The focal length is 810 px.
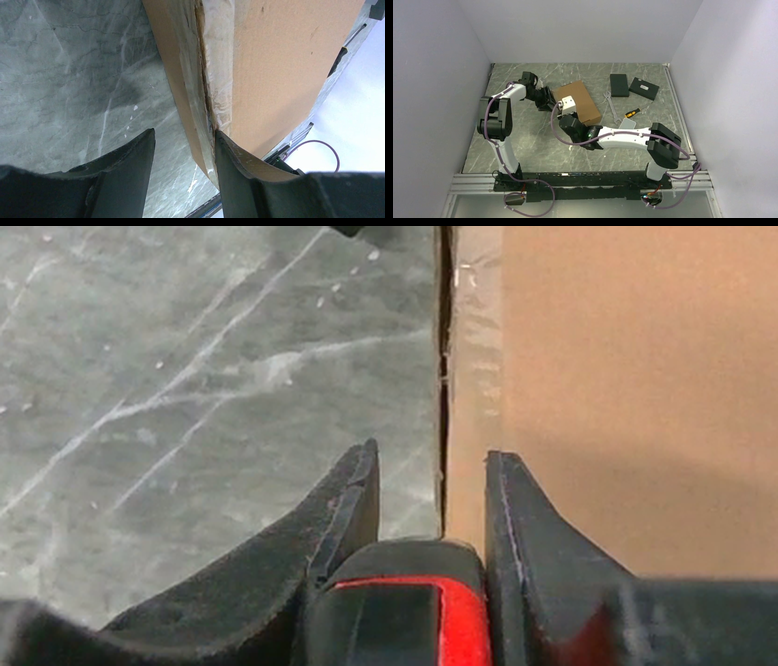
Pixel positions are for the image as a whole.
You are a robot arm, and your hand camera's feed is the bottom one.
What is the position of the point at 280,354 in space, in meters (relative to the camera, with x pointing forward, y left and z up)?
(0.325, 0.043, 0.037)

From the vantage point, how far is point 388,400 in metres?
0.316

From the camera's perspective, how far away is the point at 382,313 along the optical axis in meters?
0.326

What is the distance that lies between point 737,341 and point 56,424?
0.824ft

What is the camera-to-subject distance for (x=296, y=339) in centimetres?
32.6

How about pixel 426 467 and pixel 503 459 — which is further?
pixel 426 467

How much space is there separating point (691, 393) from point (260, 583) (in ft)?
0.631

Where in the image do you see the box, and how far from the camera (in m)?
(747,241), 0.256 m

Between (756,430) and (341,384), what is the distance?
0.155 meters

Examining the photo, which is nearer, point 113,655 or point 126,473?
point 113,655

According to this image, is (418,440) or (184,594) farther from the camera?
(418,440)

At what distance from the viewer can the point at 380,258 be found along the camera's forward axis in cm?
33.3

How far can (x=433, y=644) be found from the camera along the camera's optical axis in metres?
0.078

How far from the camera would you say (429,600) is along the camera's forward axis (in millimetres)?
82

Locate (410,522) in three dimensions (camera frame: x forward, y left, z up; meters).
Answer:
(0.303, -0.009, -0.028)

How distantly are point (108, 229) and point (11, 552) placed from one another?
0.135 meters

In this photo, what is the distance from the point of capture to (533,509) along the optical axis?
11.0 cm

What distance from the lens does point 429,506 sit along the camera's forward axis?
0.304m
